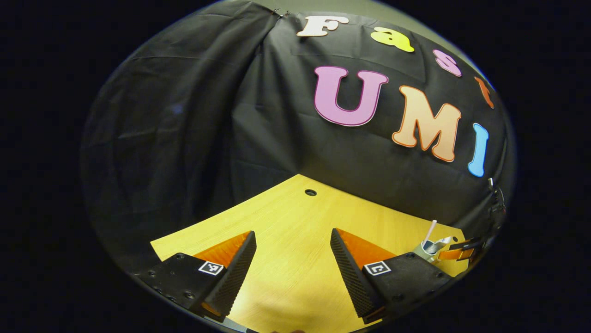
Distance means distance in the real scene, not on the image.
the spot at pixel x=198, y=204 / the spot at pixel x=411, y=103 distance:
1.156 meters.
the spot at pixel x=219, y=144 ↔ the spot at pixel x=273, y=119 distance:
0.324 meters.
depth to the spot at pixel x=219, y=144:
0.705 meters.
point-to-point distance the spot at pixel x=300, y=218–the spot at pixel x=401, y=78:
0.761 meters.
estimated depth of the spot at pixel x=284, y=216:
0.462 meters.
